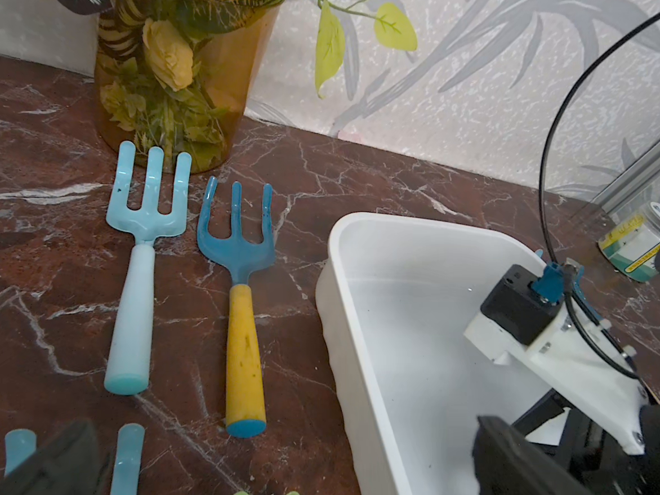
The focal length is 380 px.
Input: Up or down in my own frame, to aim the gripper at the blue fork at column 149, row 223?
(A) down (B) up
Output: A
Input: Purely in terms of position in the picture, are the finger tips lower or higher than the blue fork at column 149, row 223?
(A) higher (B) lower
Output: B
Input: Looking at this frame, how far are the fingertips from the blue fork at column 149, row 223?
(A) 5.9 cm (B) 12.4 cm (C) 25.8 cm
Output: C
